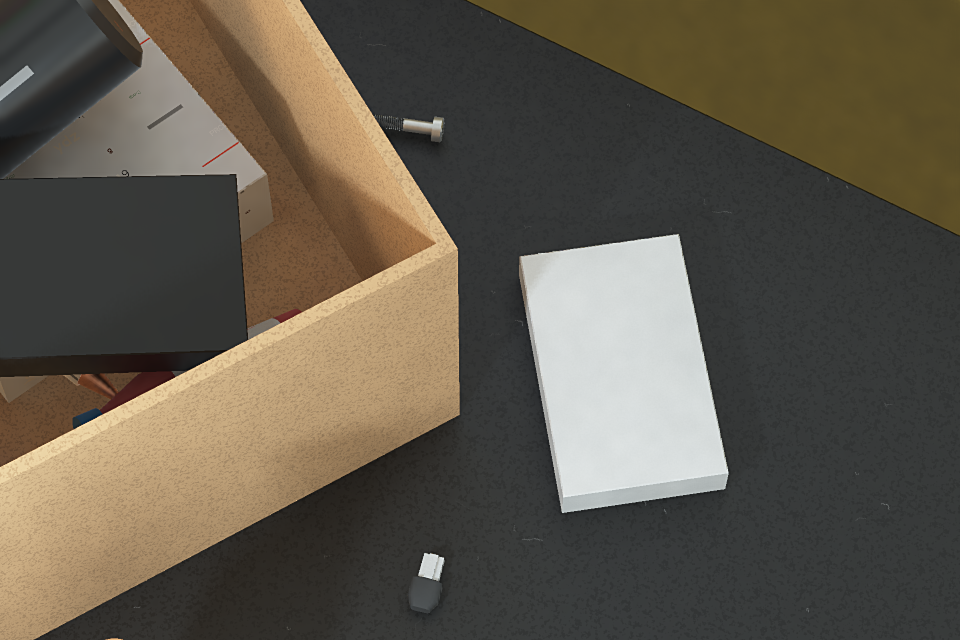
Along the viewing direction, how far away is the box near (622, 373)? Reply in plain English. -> The depth is 164 centimetres.
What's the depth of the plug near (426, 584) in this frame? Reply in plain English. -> Looks like 160 centimetres.
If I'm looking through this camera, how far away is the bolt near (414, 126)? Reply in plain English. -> It's about 172 centimetres away.
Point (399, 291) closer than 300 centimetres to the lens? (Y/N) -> Y
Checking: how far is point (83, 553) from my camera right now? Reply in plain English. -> The depth is 153 centimetres.
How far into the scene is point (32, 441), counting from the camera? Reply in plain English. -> The camera is 164 centimetres from point (32, 441).
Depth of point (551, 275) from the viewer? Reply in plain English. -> Somewhere near 166 centimetres.
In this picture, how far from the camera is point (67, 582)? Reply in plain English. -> 155 centimetres, roughly.
